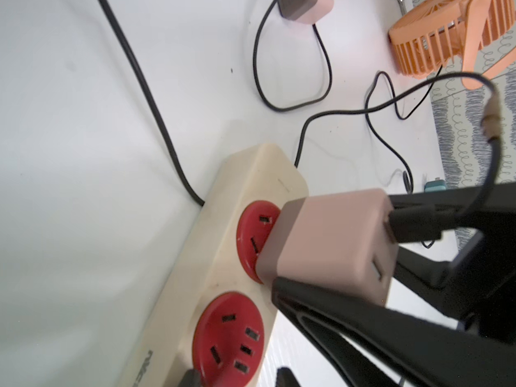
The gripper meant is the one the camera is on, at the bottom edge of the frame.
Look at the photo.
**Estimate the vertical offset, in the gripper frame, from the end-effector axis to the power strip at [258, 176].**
5.1 centimeters up

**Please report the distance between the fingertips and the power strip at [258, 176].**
approx. 7.9 centimeters

